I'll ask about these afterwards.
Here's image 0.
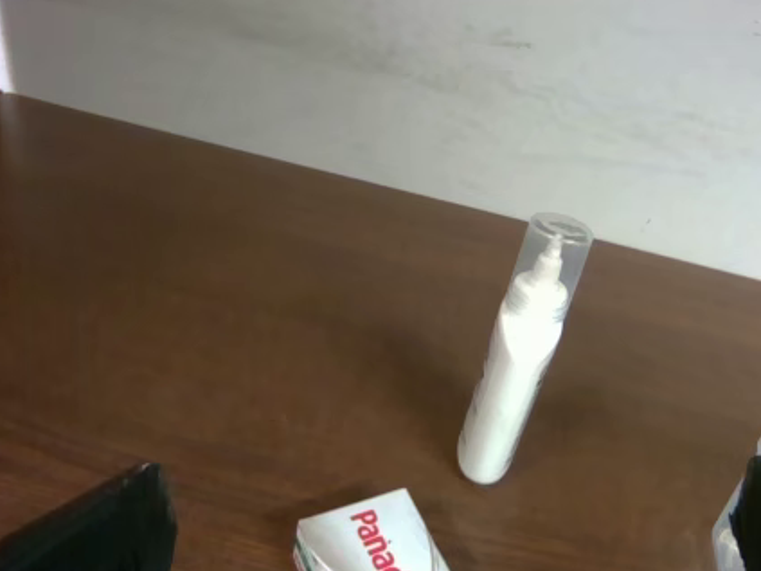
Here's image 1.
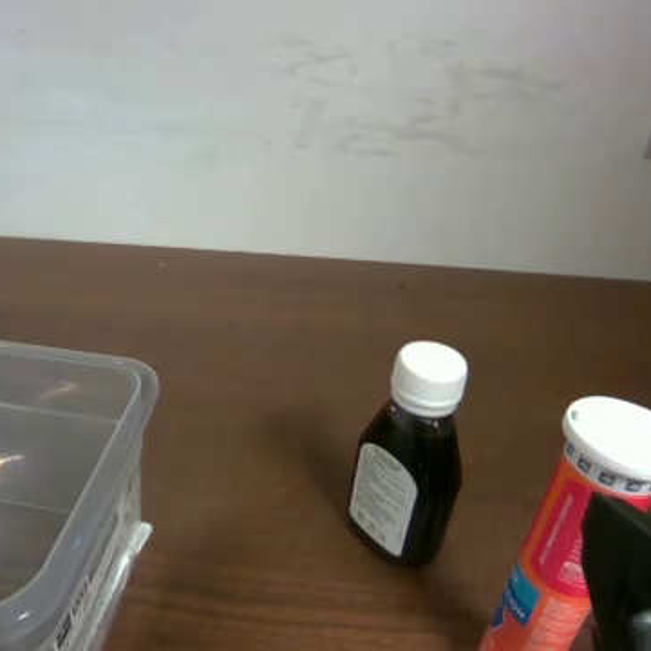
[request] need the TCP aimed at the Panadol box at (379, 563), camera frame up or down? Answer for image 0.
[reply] down
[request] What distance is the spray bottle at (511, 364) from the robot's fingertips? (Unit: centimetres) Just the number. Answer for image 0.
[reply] 17.6
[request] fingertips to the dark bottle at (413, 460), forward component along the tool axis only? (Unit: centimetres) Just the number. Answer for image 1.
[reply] 14.0
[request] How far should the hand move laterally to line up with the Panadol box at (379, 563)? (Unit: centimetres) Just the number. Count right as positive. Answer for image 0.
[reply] -3.2
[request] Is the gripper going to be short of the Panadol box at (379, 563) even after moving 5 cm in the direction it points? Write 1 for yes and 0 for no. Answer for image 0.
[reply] 1
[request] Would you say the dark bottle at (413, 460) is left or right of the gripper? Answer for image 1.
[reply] right
